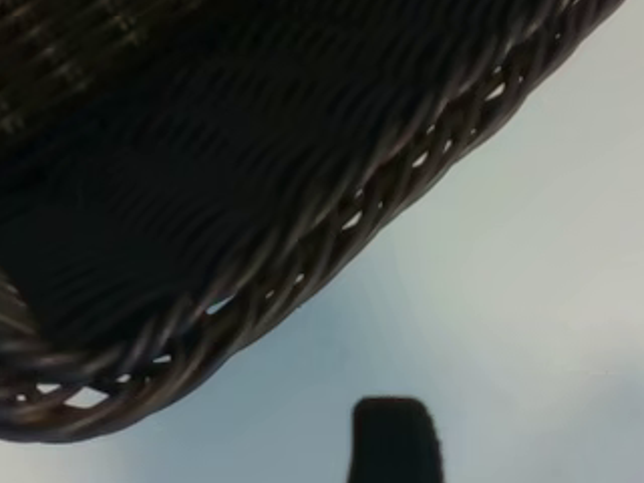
**Which is the far one, the spot at pixel x=276, y=236 or the spot at pixel x=93, y=73?**
the spot at pixel x=93, y=73

**Which is nearer to us in this shot, the spot at pixel x=496, y=347 or the spot at pixel x=35, y=286?**
the spot at pixel x=35, y=286

**How far away from the viewer does the spot at pixel x=391, y=119 sit?**
22.2 cm

**How far does the camera sit from the spot at pixel x=194, y=230?**
21.5 cm

**From the camera, how far is the spot at pixel x=550, y=449?**
34.3 cm

**From the spot at pixel x=276, y=236, how far is the spot at pixel x=93, y=73?**
8.6 cm

